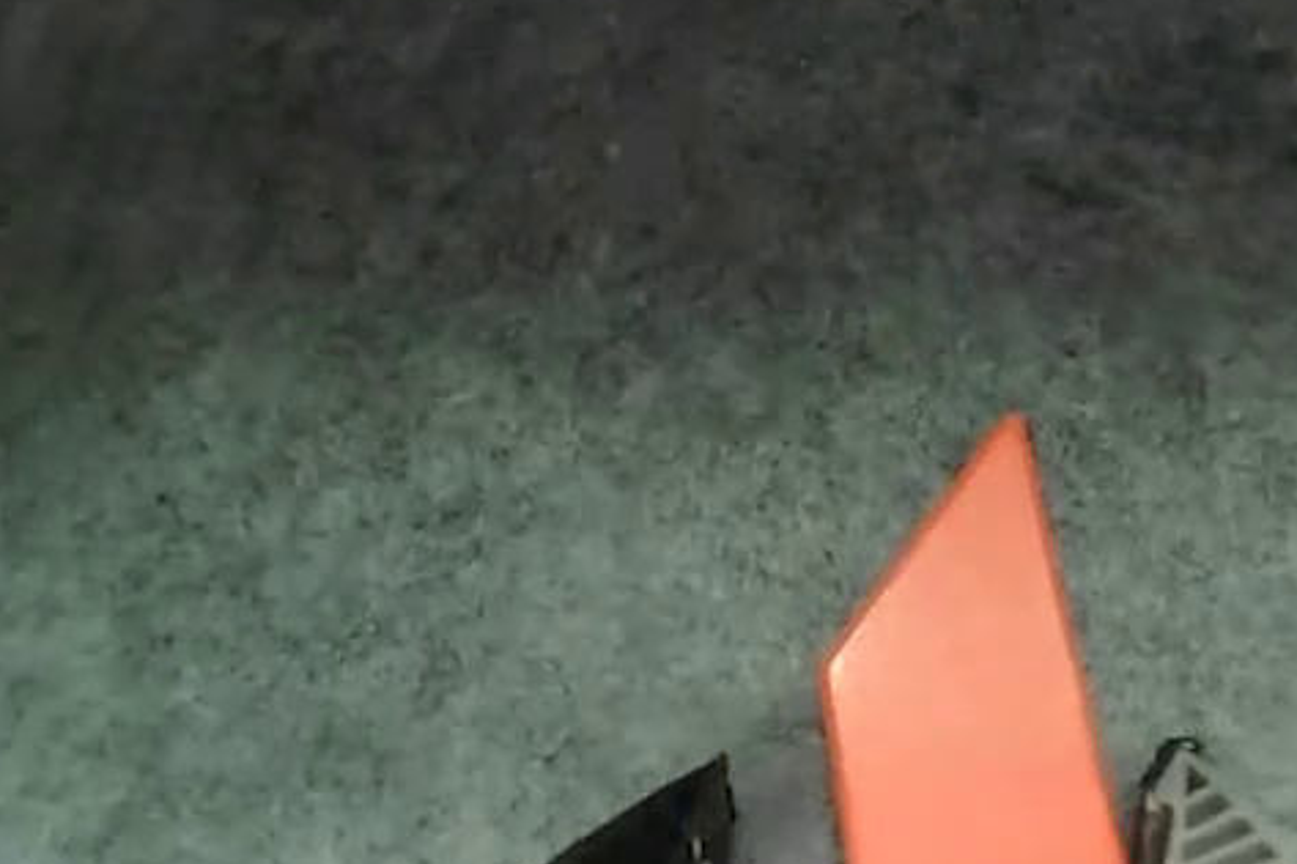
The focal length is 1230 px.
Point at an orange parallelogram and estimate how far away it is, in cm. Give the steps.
Pixel: (969, 769)
Endpoints: (843, 831), (1106, 791)
Span in the image = sqrt((1106 - 843)^2 + (831 - 791)^2) = 266 px
Actual span ≈ 2.2 cm
Distance = focal length * actual span / span in the image = 1230 * 2.2 / 266 = 10.2 cm
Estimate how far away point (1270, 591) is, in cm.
11.4
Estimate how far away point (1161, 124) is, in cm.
12.8
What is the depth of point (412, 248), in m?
0.127
